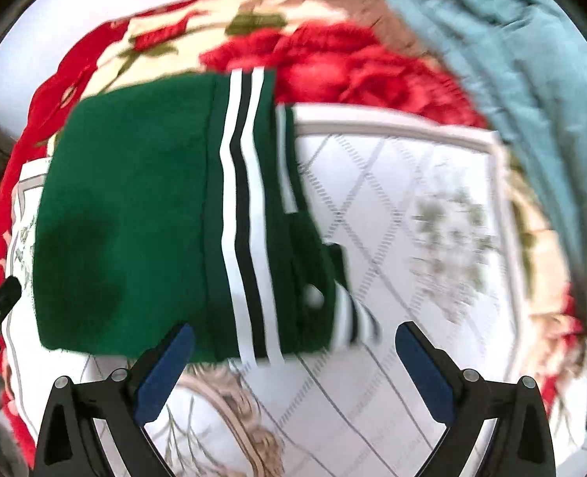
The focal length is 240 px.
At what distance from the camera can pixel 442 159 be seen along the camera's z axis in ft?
0.89

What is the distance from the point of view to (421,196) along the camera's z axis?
261 mm

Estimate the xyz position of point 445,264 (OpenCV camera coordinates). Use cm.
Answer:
(18.5, 2.9, 25.1)

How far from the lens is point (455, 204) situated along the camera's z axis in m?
0.26

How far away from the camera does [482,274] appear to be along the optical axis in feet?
0.82

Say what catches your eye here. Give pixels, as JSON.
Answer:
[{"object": "garment", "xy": [139, 223]}]

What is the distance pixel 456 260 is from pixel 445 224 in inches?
1.82

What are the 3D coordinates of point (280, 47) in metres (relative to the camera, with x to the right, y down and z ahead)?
(-0.021, -0.312, 0.302)

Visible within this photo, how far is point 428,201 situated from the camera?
0.856ft

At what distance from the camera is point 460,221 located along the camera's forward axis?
260mm

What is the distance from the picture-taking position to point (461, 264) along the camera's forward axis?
25.1cm

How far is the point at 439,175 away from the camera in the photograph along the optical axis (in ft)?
0.88
